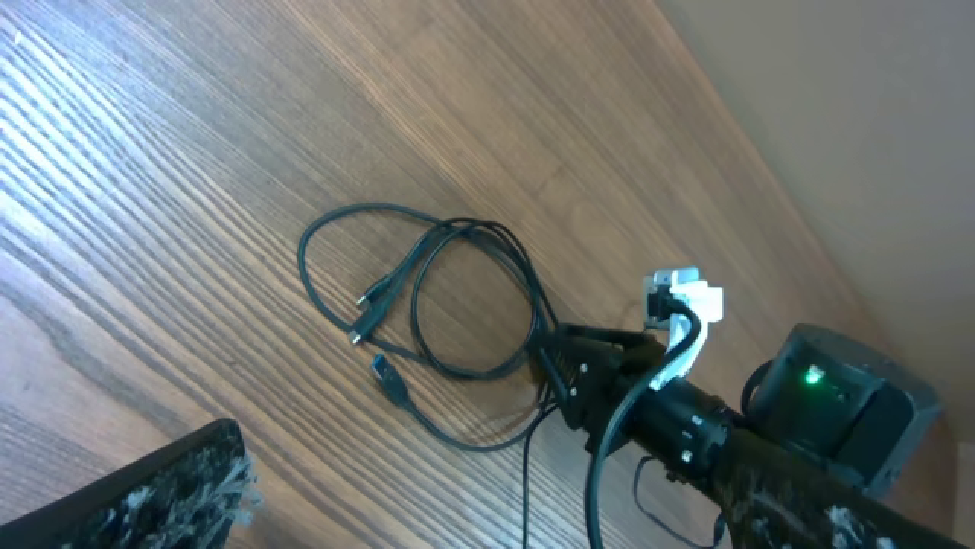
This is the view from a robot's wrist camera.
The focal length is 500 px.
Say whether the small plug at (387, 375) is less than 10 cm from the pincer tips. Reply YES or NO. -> NO
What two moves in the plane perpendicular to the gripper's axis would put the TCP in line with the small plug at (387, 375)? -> 6.9 cm left; 13.9 cm down
